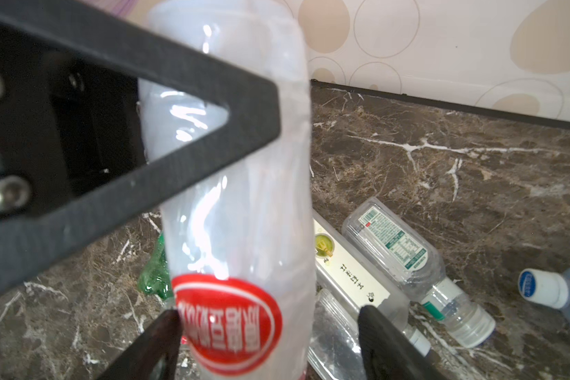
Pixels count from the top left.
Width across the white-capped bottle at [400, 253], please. 5.4 centimetres
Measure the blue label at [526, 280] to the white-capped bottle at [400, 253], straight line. 12.3 centimetres
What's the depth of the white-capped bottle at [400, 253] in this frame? 25.5 centimetres
